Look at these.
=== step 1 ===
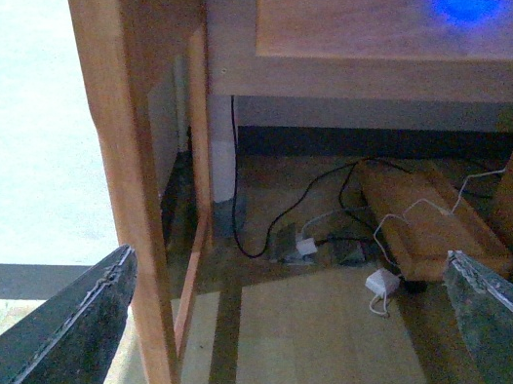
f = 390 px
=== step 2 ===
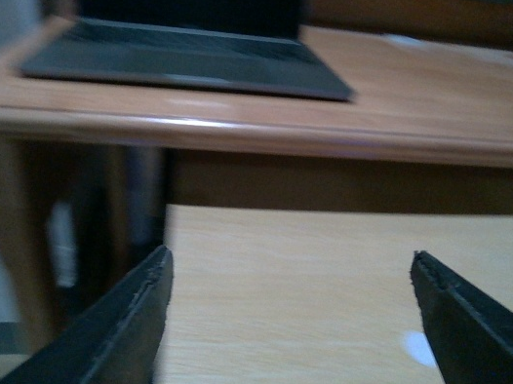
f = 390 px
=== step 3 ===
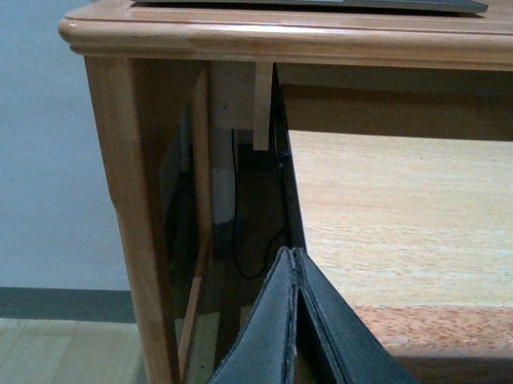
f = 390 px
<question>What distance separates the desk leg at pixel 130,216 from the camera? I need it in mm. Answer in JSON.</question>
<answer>{"result_mm": 372}</answer>
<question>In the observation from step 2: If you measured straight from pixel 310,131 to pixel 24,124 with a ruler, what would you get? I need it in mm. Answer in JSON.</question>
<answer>{"result_mm": 202}</answer>
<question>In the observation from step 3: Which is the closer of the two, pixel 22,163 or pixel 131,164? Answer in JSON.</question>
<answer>{"result": "pixel 131,164"}</answer>
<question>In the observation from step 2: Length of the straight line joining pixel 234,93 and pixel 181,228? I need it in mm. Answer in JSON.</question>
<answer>{"result_mm": 121}</answer>
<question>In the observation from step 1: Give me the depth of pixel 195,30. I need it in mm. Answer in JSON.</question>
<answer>{"result_mm": 633}</answer>
